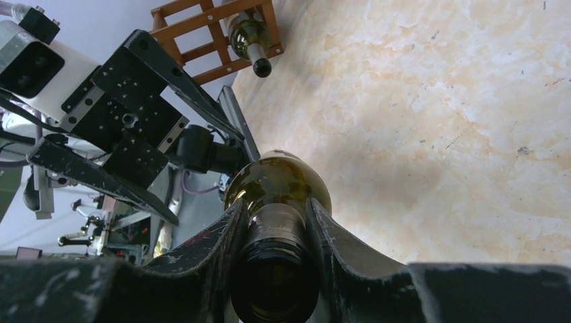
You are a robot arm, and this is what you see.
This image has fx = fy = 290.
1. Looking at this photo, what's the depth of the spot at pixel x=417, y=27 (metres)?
~0.329 metres
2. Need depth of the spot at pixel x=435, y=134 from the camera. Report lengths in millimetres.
~284 millimetres
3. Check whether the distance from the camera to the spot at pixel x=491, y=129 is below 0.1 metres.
no
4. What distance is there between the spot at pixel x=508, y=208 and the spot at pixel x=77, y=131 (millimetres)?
~357 millimetres
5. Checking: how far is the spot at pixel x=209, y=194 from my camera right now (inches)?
~29.7 inches
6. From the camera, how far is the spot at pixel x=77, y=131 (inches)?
~9.8 inches
